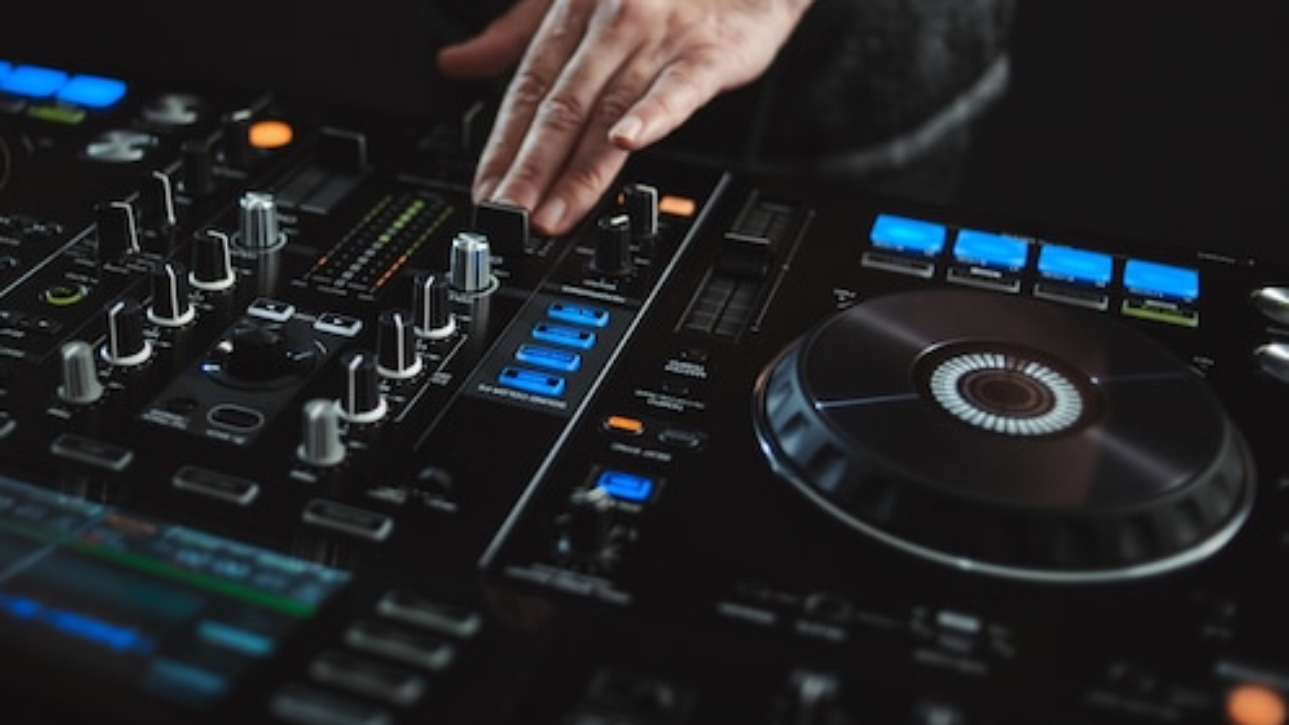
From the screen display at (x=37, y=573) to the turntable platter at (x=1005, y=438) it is 27.5 centimeters.
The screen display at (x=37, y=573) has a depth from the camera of 69.1 centimeters.
